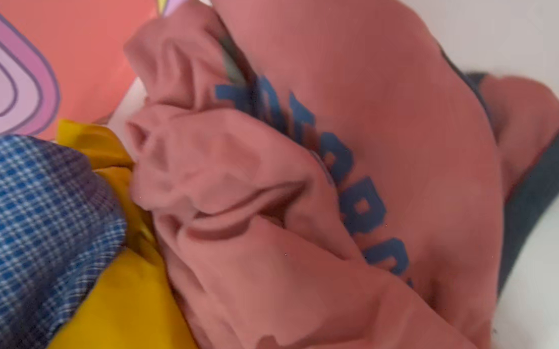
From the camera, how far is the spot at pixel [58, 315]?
Somewhere near 202 mm.
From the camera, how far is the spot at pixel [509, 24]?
Somewhere near 187 mm.
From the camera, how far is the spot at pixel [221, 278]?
Somewhere near 160 mm.
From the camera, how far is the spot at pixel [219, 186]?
Somewhere near 167 mm.
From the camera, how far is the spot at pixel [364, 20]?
Somewhere near 145 mm.
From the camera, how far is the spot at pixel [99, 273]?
Somewhere near 221 mm.
